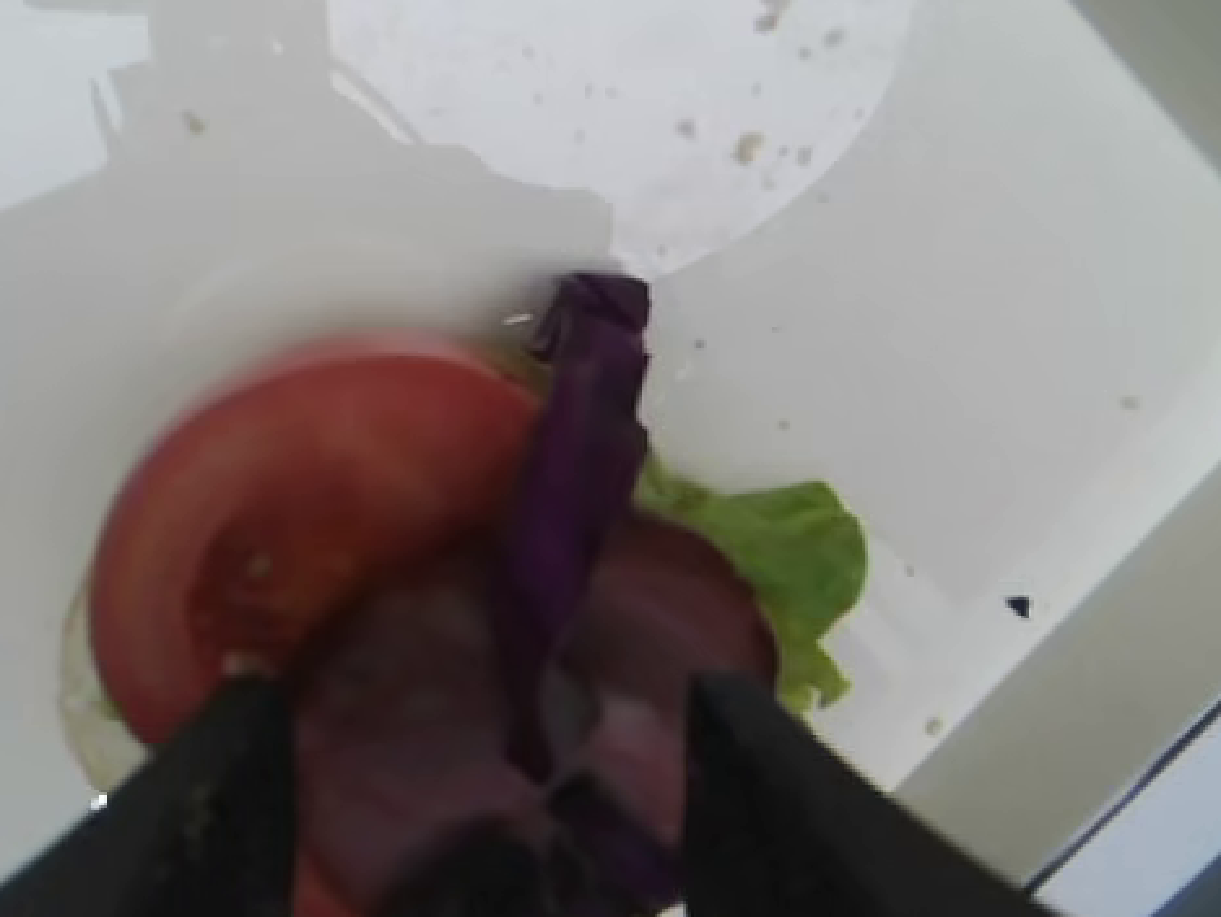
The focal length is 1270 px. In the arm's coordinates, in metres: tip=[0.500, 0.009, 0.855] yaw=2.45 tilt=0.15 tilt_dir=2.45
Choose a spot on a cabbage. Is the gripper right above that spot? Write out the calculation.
Cabbage: pixel (559, 565)
Going straight down, the gripper lands at: (459, 645)
Offset right in the picture ≈ 0.011 m
Offset up in the picture ≈ 0.010 m
Picture right, in the arm's axes = (cos(yaw), sin(yaw)) = (cos(2.45), sin(2.45)) = (-0.770, 0.638)
Picture up, in the arm's axes = (-sin(yaw), cos(yaw)) = (-0.638, -0.770)
Move = offset right × picture right + offset up × picture up = 0.011 × (-0.770, 0.638) + 0.010 × (-0.638, -0.770) = (-0.015, -0.001) m
Target = tip + move = (0.500, 0.009) + (-0.015, -0.001) = (0.485, 0.008) m
Length of the move = √((-0.015)² + (-0.001)²) = 0.015 m
Lined up (within 0.02 m)? 0.015 < 0.02, so yes
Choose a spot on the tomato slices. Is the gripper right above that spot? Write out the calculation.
Tomato slices: pixel (287, 523)
Going straight down, the gripper lands at: (459, 645)
Offset right in the picture ≈ -0.018 m
Offset up in the picture ≈ 0.014 m
Picture right, in the arm's axes = (cos(yaw), sin(yaw)) = (cos(2.45), sin(2.45)) = (-0.770, 0.638)
Picture up, in the arm's axes = (-sin(yaw), cos(yaw)) = (-0.638, -0.770)
Move = offset right × picture right + offset up × picture up = -0.018 × (-0.770, 0.638) + 0.014 × (-0.638, -0.770) = (0.005, -0.022) m
Target = tip + move = (0.500, 0.009) + (0.005, -0.022) = (0.505, -0.013) m
Length of the move = √(0.005² + (-0.022)²) = 0.023 m
Lined up (within 0.02 m)? 0.023 ≥ 0.02, so no
